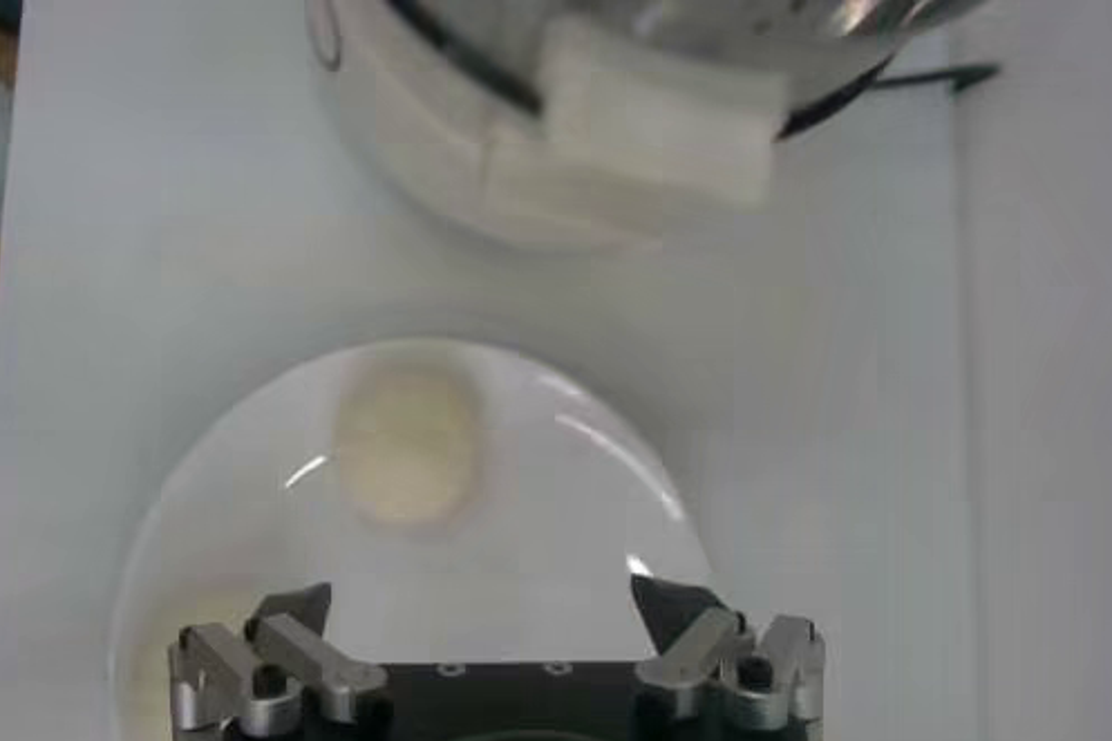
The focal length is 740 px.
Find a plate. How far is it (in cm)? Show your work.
Position in the image: (500, 585)
Edges: (112, 640), (647, 448)
Apparent span = √((647 − 112)² + (640 − 448)²) = 568 px
True span ≈ 28.7 cm
Depth = focal length × true span / apparent span = 740 × 28.7 / 568 = 37.4 cm
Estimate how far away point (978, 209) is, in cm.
48.0
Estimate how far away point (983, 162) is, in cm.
47.7
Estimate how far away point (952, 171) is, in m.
0.489
